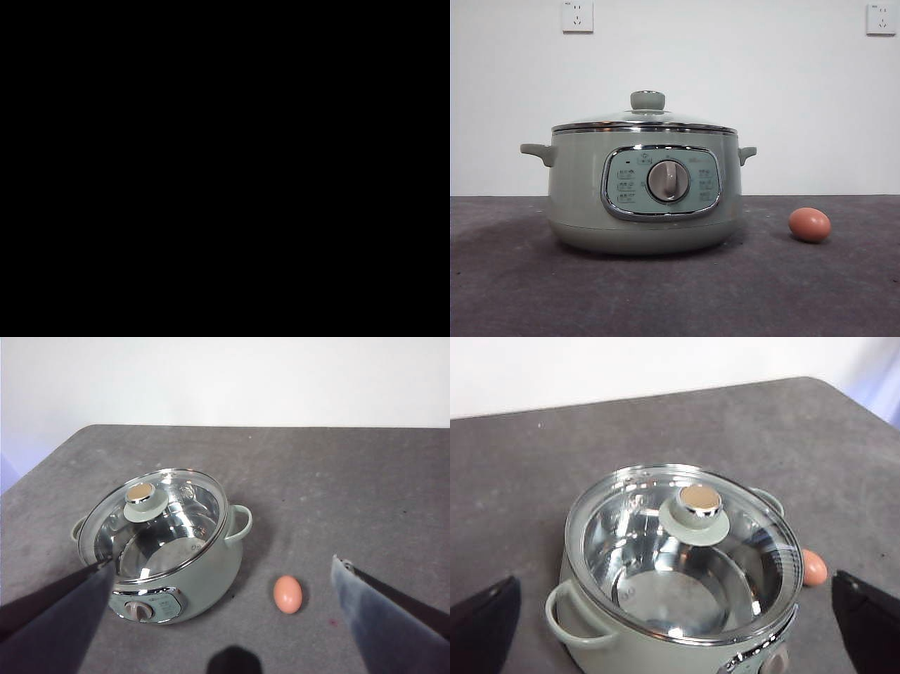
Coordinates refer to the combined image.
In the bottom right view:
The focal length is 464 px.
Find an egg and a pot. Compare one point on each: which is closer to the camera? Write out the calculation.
Egg: at (814, 567), depth ≈ 62.0 cm
Pot: at (648, 665), depth ≈ 39.5 cm
Depths: 39.5 < 62.0
Answer: pot
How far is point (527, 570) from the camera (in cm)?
57.0
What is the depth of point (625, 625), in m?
0.380
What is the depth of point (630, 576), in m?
0.545
